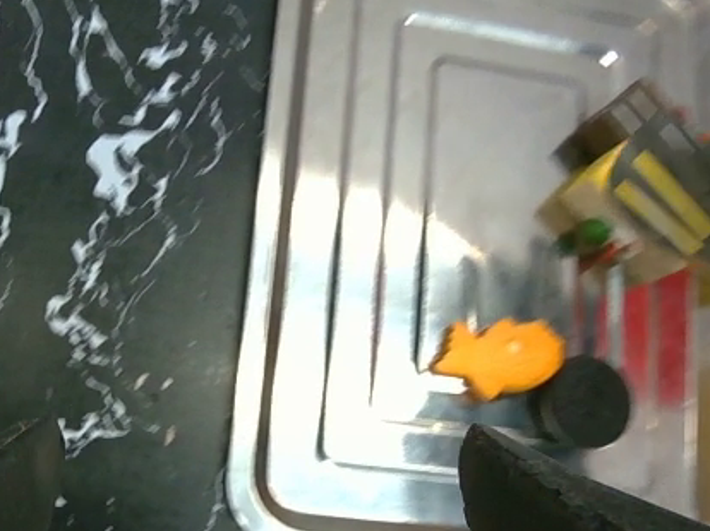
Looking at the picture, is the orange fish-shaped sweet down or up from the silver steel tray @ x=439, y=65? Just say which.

down

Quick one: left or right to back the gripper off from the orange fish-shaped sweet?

left

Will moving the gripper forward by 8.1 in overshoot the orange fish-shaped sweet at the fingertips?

yes

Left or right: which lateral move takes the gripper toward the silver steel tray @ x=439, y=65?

right

